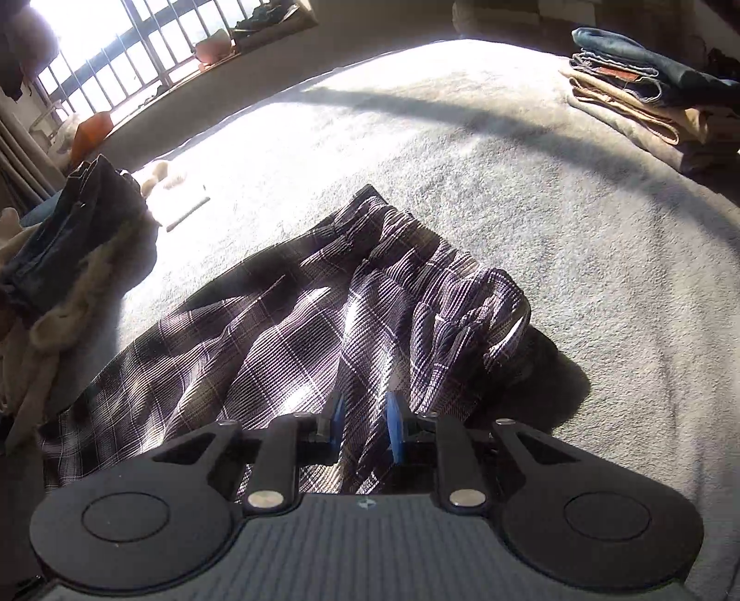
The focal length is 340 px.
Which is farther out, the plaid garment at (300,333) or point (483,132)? point (483,132)
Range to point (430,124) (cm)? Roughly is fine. roughly 39 centimetres
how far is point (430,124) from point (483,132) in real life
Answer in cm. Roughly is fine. roughly 7 centimetres
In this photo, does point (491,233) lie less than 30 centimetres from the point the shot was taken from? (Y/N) Y
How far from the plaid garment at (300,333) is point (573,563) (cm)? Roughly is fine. roughly 20 centimetres
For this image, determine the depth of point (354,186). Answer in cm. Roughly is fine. roughly 34 centimetres
